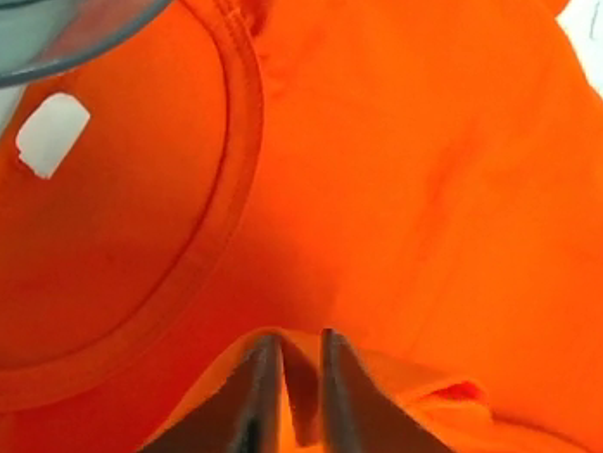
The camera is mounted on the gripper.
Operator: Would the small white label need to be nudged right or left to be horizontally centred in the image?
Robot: right
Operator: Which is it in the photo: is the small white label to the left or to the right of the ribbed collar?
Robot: left
